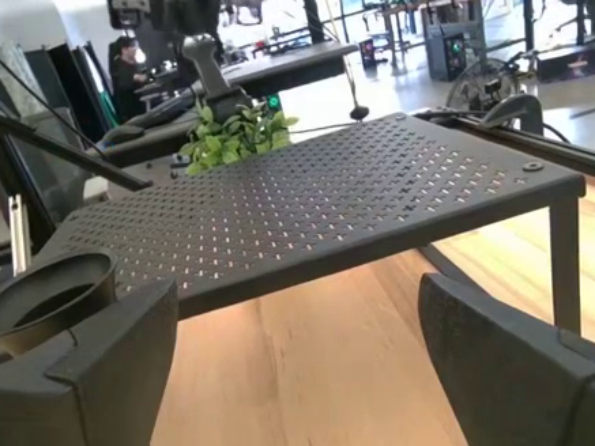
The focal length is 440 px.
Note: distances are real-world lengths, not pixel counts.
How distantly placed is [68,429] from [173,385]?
0.331 m

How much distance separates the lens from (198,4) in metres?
0.468

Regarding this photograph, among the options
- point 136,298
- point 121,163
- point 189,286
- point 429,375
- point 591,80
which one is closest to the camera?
point 136,298

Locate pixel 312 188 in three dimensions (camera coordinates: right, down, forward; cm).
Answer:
(0.9, -2.3, 29.7)

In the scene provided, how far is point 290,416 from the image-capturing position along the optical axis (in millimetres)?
304

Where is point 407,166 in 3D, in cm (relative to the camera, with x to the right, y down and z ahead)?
(7.0, -3.6, 29.0)

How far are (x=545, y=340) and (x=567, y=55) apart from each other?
4.388 metres

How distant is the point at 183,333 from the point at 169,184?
145mm

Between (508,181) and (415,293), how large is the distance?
0.178 metres

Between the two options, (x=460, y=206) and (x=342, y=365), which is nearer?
(x=460, y=206)

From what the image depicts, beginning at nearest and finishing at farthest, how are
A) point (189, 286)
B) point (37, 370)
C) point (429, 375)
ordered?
1. point (37, 370)
2. point (189, 286)
3. point (429, 375)

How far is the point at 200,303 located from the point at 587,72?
437.3 cm

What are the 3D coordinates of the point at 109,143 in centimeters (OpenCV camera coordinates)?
(-50.4, -21.3, 114.3)

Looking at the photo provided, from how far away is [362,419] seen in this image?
0.956 ft

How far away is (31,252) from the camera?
695mm

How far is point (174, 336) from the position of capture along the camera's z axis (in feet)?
0.320

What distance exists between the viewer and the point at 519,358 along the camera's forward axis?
7.5 centimetres

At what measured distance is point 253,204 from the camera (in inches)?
11.66

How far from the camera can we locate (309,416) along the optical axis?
0.987 ft

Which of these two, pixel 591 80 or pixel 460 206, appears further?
pixel 591 80

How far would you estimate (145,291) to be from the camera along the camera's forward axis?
8.9 cm

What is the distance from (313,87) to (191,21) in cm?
78.5

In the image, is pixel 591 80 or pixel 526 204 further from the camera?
pixel 591 80
